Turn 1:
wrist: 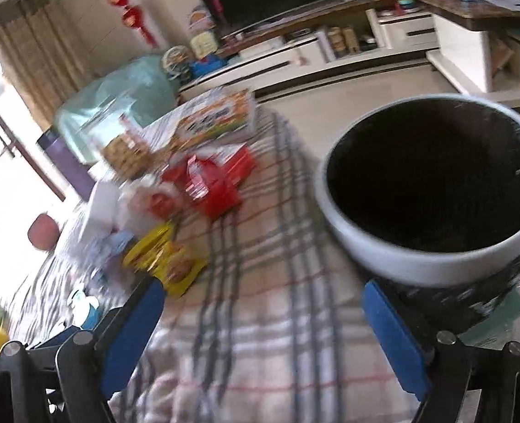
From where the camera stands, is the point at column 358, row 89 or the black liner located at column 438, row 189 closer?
the black liner located at column 438, row 189
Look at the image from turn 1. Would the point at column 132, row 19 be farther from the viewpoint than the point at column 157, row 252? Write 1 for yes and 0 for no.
1
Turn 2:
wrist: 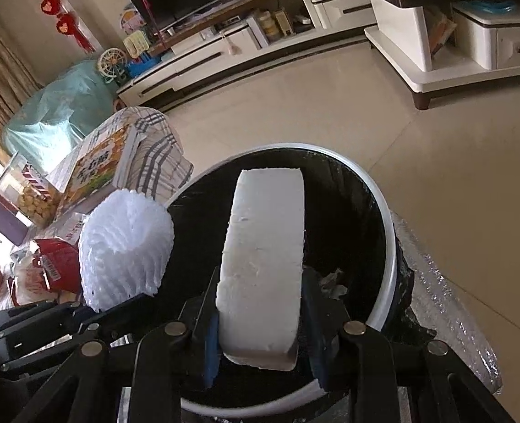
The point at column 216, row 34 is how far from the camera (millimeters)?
1442 millimetres
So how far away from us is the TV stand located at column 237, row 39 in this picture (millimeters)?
1420 millimetres
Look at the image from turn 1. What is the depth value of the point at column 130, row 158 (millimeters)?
480 millimetres
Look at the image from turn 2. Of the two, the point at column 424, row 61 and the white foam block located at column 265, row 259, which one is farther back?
the point at column 424, row 61
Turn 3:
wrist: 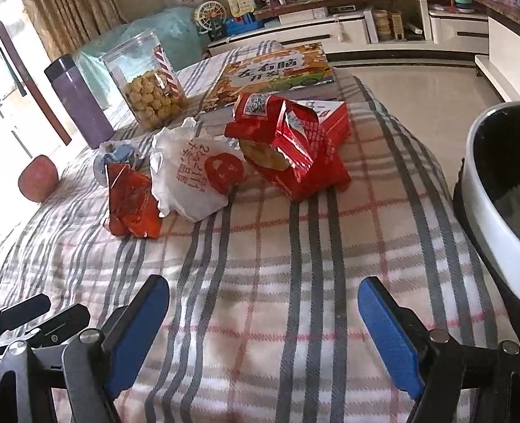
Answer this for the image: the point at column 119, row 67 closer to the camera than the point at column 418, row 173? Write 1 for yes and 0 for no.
0
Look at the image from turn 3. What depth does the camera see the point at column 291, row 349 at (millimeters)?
124 millimetres
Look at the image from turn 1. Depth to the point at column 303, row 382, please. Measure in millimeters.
136 millimetres
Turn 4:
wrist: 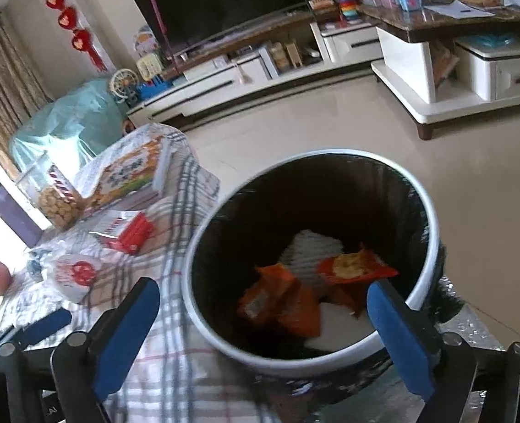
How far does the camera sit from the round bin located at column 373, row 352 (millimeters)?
136 millimetres
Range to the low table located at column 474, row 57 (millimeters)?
680 millimetres
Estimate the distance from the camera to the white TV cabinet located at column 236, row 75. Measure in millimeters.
1589 millimetres
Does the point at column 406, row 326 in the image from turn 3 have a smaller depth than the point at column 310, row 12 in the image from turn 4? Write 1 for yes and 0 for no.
1
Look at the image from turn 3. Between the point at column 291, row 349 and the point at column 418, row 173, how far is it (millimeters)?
129 millimetres
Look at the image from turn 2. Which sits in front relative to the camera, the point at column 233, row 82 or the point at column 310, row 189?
the point at column 310, row 189
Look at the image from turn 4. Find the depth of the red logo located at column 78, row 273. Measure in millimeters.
280 millimetres
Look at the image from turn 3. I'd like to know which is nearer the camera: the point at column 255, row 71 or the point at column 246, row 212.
the point at column 246, row 212
